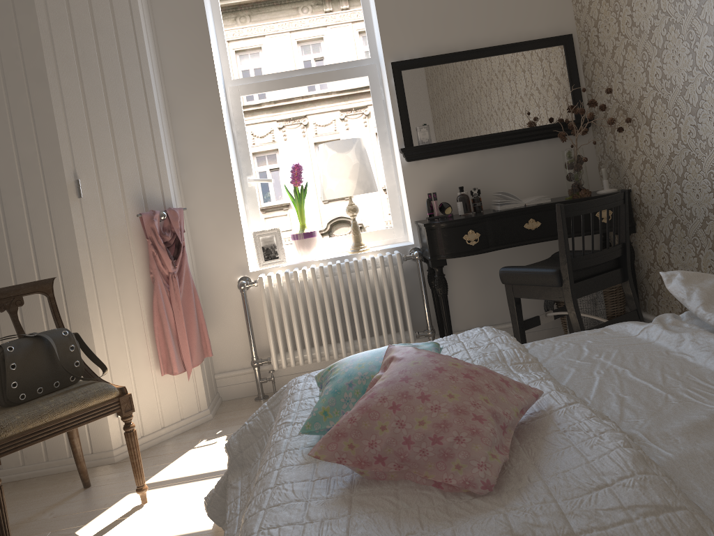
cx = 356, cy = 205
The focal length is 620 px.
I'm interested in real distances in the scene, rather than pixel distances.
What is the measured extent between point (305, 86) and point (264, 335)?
149 cm

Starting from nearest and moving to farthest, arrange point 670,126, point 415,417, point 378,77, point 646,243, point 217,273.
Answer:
point 415,417 < point 670,126 < point 646,243 < point 217,273 < point 378,77

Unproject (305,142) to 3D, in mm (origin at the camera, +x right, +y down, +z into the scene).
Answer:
(-312, -389, 3744)

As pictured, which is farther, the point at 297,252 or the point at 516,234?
the point at 297,252

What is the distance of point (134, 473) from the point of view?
234cm

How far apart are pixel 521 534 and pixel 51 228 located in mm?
2553

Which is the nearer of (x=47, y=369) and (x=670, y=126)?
(x=47, y=369)

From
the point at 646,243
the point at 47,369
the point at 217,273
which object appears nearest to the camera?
the point at 47,369

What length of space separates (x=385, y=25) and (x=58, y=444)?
270 centimetres

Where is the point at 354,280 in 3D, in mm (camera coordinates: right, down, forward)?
(-14, 427, 3513)

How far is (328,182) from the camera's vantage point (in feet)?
11.4

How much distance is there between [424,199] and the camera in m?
3.52

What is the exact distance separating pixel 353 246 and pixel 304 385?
5.89 feet

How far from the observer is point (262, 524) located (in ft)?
3.44

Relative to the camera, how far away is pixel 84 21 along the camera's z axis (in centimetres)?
294

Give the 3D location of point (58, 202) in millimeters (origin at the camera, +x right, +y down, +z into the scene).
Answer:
(-1358, -18, 2803)

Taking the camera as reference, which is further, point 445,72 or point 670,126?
point 445,72

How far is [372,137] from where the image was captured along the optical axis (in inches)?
148

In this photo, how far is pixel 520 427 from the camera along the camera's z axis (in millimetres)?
1247

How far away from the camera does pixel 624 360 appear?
1.63 metres

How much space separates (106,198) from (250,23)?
1.46m

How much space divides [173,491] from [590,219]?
2295 millimetres

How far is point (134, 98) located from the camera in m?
3.09
